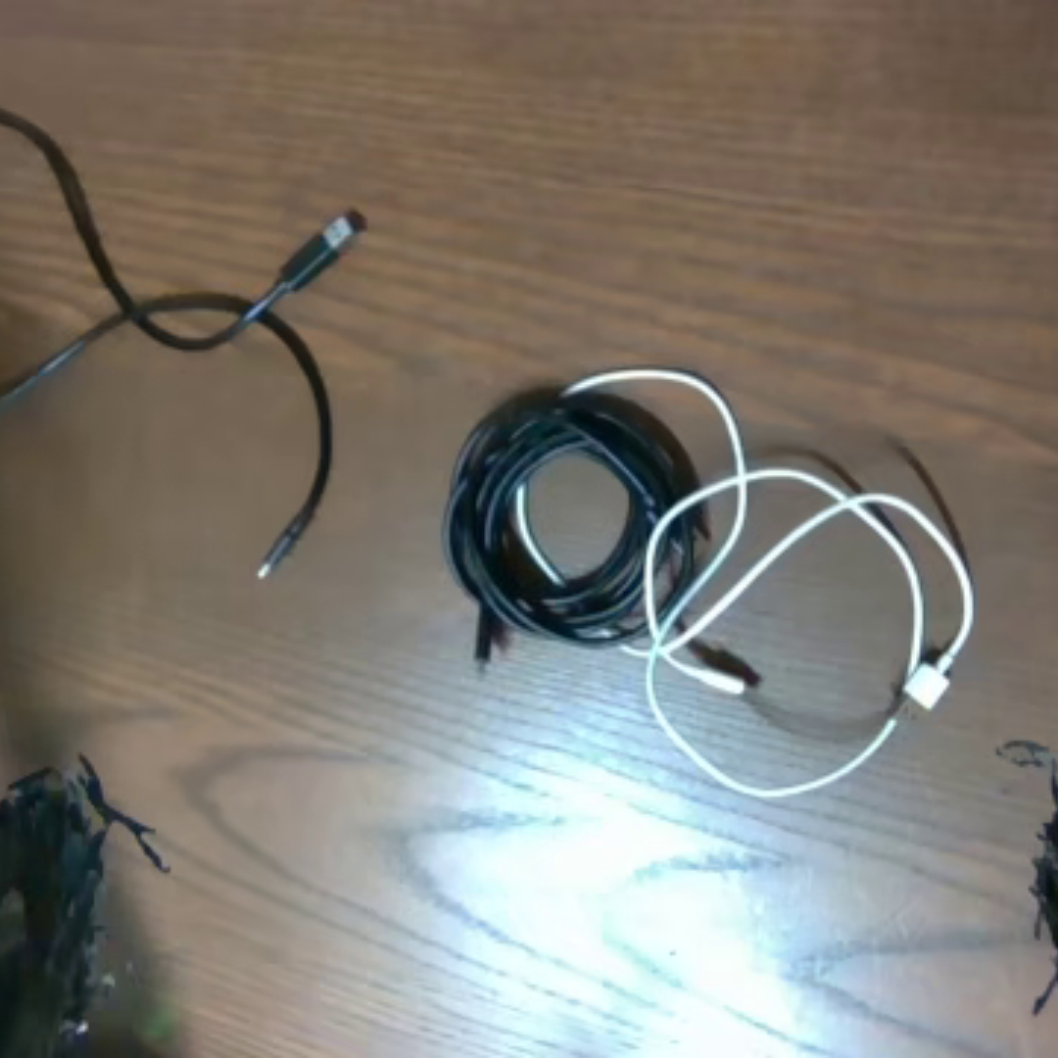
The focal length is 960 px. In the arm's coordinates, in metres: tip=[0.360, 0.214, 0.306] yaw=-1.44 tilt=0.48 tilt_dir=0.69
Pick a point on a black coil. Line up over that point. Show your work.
Black coil: at (586, 606)
Where the gripper would land: (752, 592)
Error right in the image: about -0.069 m
Error up in the image: about -0.007 m
Image right, in the arm's axes = (cos(yaw), sin(yaw)) = (cos(-1.44), sin(-1.44)) = (0.130, -0.991)
Image up, in the arm's axes = (-sin(yaw), cos(yaw)) = (0.991, 0.130)
Move = error right * image right + error up * image up = -0.069 * (0.130, -0.991) + (-0.007) * (0.991, 0.130) = (-0.016, 0.067) m
Target = tip + move = (0.360, 0.214) + (-0.016, 0.067) = (0.344, 0.281) m
Length of the move = sqrt((-0.016)^2 + 0.067^2) = 0.069 m
Lined up before moving (within 0.02 m)? 0.069 >= 0.02, so no
